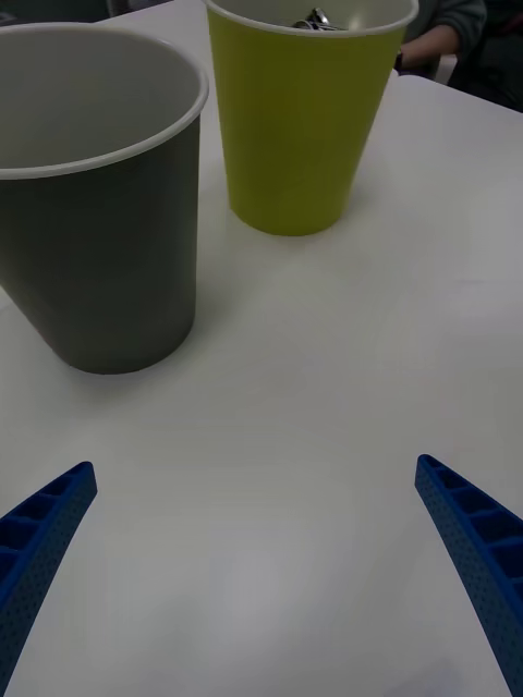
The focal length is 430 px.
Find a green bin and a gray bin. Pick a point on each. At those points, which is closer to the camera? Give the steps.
Green bin: pixel (294, 121), depth ≈ 41.4 cm
Gray bin: pixel (110, 251), depth ≈ 28.4 cm
Compare the depths: 28.4 < 41.4
Answer: gray bin
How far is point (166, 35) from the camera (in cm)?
90.8
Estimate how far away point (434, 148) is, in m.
0.68
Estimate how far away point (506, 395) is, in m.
0.42
